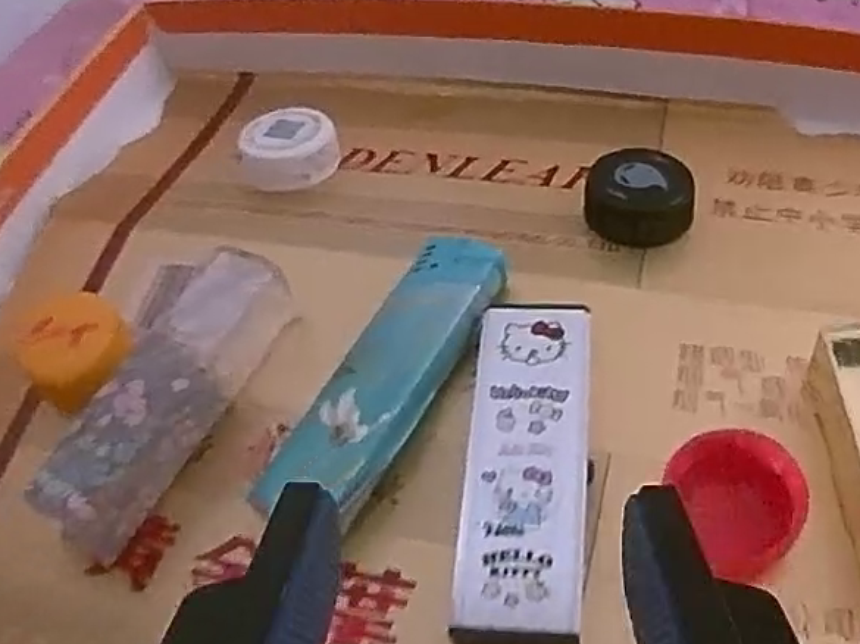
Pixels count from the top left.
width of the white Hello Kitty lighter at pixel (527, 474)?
0.026 meters
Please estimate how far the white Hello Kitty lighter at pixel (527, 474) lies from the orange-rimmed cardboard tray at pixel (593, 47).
0.149 meters
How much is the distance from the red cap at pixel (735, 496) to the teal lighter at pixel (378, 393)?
0.079 meters
